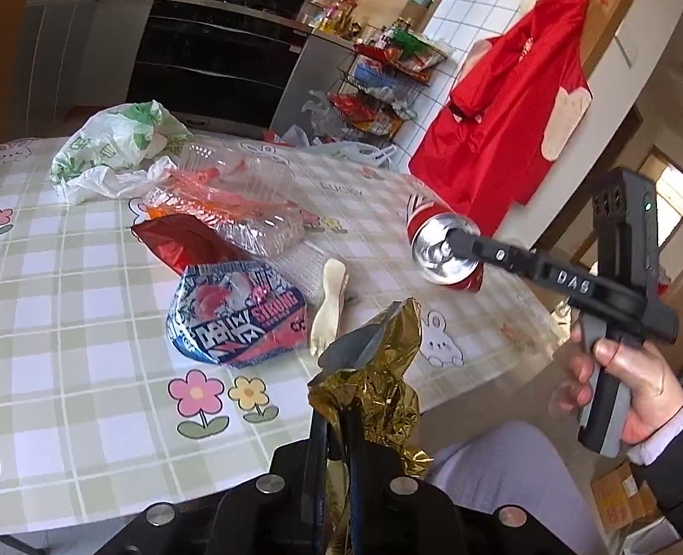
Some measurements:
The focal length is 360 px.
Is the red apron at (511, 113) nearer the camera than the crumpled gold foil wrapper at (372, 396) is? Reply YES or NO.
NO.
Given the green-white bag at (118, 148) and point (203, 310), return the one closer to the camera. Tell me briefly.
That would be point (203, 310).
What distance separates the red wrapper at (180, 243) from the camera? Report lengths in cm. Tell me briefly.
Roughly 27.3 cm from the viewpoint.
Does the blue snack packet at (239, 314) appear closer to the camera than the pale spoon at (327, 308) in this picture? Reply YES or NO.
YES.
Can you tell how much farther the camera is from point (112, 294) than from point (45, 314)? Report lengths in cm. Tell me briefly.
4.7 cm behind.
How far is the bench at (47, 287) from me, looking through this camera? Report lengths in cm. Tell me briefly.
The bench at (47, 287) sits about 23.0 cm away.
